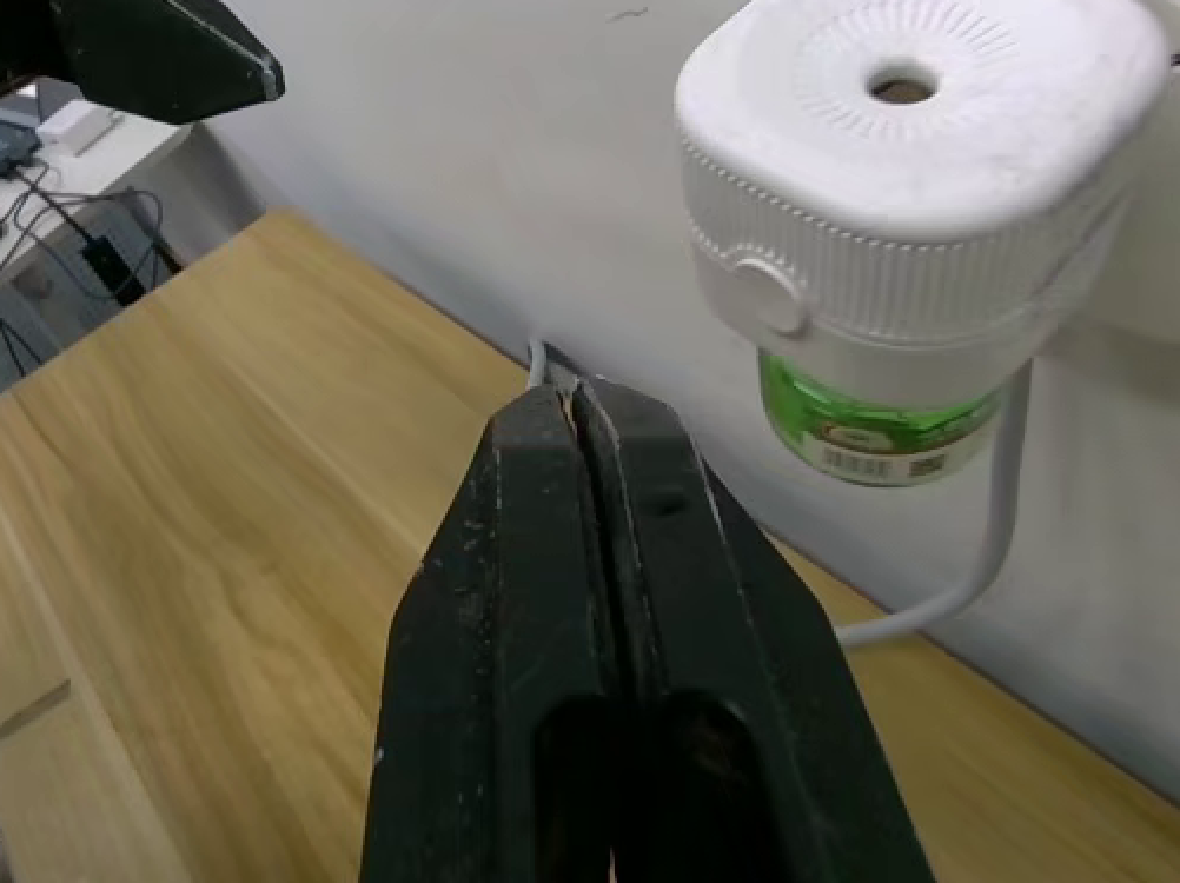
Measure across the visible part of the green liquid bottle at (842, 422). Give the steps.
Physical span ~ 3.6 cm
Opposite edges: (766, 410), (980, 446)
Span in the image = sqrt((980 - 766)**2 + (446 - 410)**2) = 217 px
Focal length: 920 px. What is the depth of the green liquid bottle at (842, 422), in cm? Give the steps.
Depth = focal length * physical span / span in the image = 920 * 3.6 / 217 = 15.3 cm
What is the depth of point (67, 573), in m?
0.44
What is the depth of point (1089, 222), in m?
0.12
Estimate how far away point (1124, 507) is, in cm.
22.5
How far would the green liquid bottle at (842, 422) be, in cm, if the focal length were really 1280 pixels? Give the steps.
Depth = focal length * physical span / span in the image = 1280 * 3.6 / 217 = 21.2 cm
